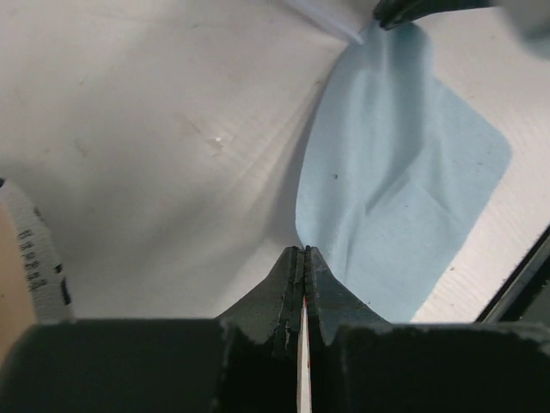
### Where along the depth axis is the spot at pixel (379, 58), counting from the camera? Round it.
It's about 17 cm away.

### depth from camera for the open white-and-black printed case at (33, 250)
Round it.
Roughly 11 cm.

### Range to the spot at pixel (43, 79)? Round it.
It's roughly 15 cm from the lens.

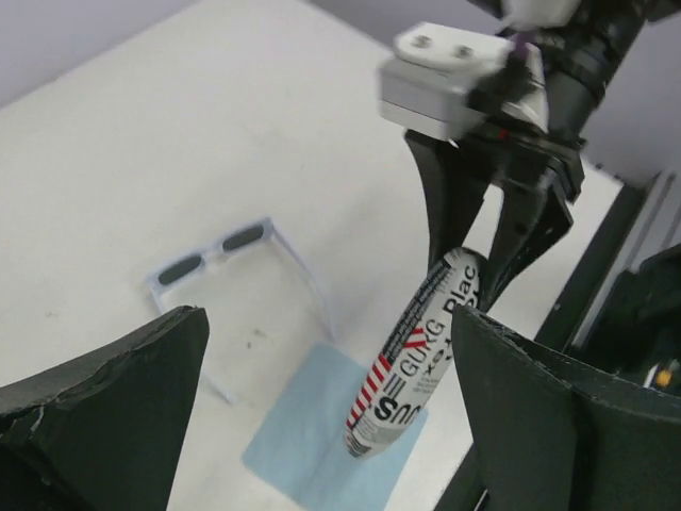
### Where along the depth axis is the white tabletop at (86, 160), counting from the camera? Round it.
It's about 55 cm away.

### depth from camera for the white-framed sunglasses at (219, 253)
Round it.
Roughly 51 cm.

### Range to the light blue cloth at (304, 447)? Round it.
It's roughly 42 cm from the lens.

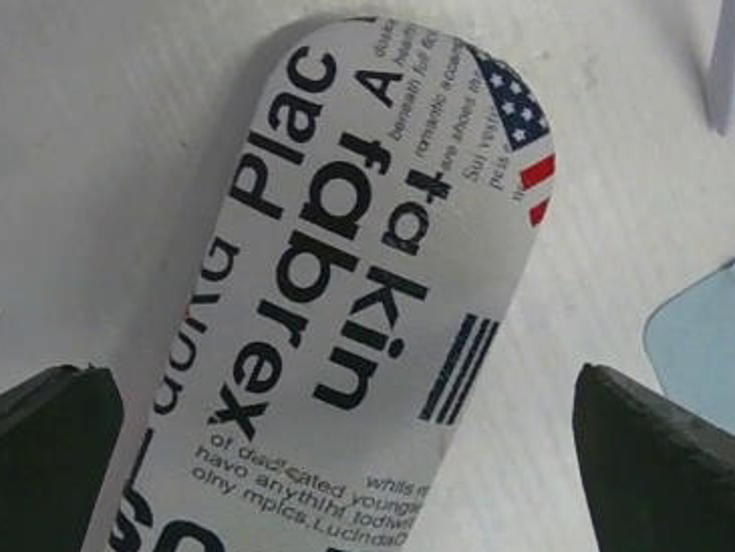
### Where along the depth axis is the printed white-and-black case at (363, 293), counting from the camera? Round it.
It's about 17 cm away.

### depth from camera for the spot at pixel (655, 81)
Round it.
Roughly 20 cm.

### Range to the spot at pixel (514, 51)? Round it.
It's roughly 19 cm from the lens.

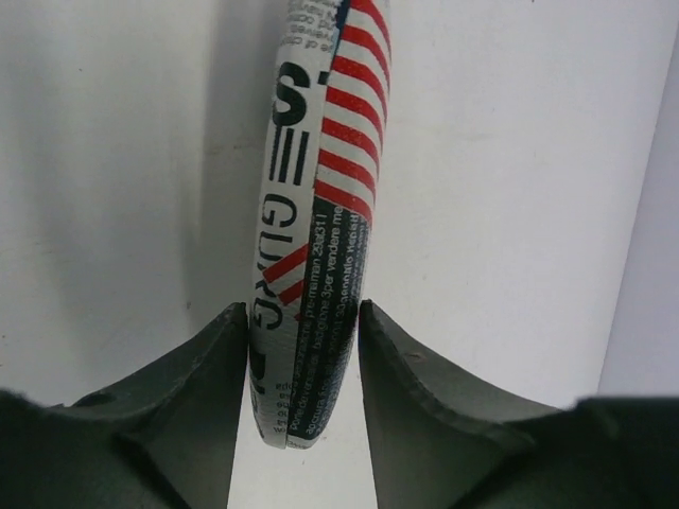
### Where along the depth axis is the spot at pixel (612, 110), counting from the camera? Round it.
It's about 40 cm away.

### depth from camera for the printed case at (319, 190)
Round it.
Roughly 12 cm.

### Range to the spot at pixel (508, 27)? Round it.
It's roughly 27 cm from the lens.

